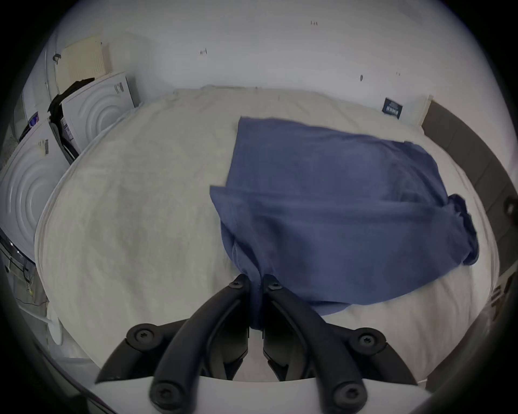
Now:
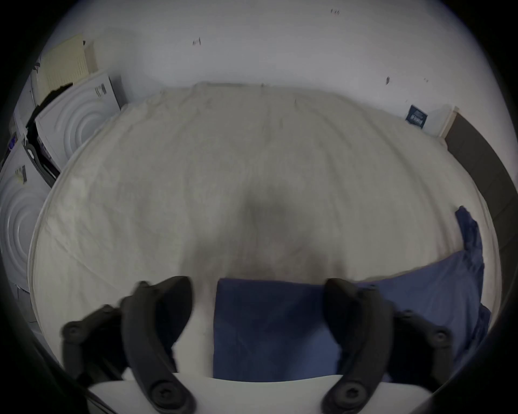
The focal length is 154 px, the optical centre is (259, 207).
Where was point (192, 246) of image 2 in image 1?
[214, 146]
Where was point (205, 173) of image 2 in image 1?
[220, 126]
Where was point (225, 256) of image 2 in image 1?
[231, 147]
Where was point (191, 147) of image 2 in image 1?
[210, 118]
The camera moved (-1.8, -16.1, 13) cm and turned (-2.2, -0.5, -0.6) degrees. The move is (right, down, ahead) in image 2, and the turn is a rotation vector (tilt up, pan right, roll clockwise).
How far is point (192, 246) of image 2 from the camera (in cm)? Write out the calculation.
Match in image 1: (214, 146)
Lens distortion: too large to triangulate
Depth by eye ≈ 13.1 cm
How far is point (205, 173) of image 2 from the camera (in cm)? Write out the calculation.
Match in image 1: (220, 126)
Lens distortion: too large to triangulate
Depth by eye ≈ 18.2 cm
